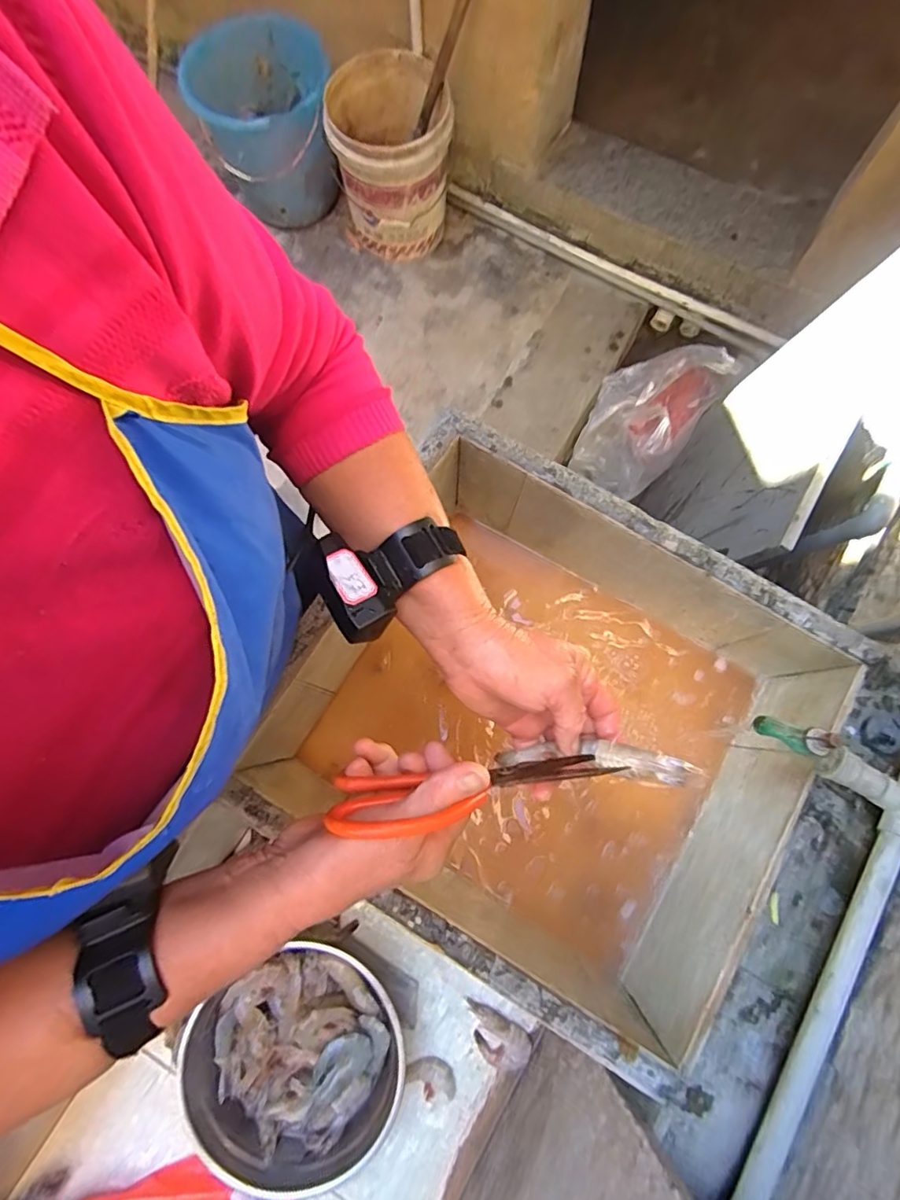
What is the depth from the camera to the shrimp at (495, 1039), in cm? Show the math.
Edge pixels: (465, 1000), (533, 1044)
Real size parallel to the image plane: about 9.0 cm
Size in pixels = sqrt((533 - 465)^2 + (1044 - 1000)^2) = 81 px
Focal length: about 560 px
Distance = focal length * real size / size in pixels = 560 * 9.0 / 81 = 62.2 cm
